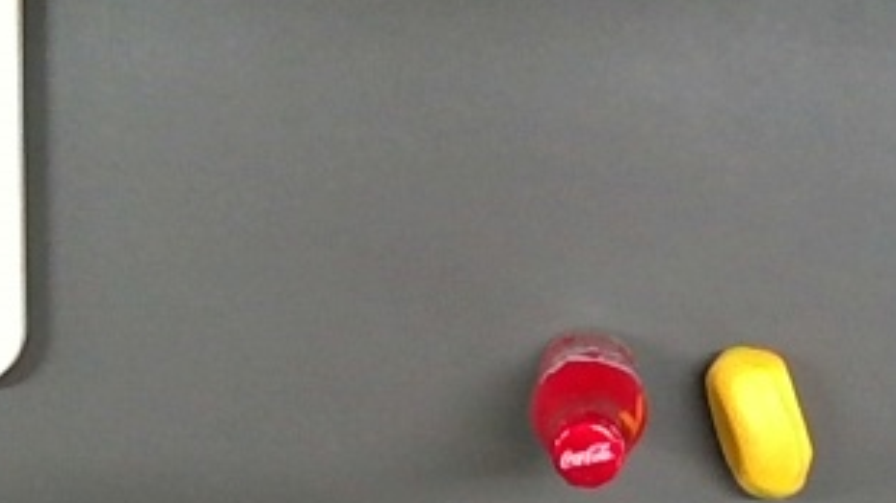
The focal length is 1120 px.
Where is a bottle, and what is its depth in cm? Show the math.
Location: (585, 400)
Edge pixels: (533, 410), (645, 410)
Apparent size = 645 − 533 = 112 px
Real size ≈ 5.0 cm
Distance = focal length × real size ÷ apparent size = 1120 × 5.0 ÷ 112 = 50.0 cm
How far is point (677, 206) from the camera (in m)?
0.587
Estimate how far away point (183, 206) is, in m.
0.587
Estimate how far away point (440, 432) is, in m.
0.608
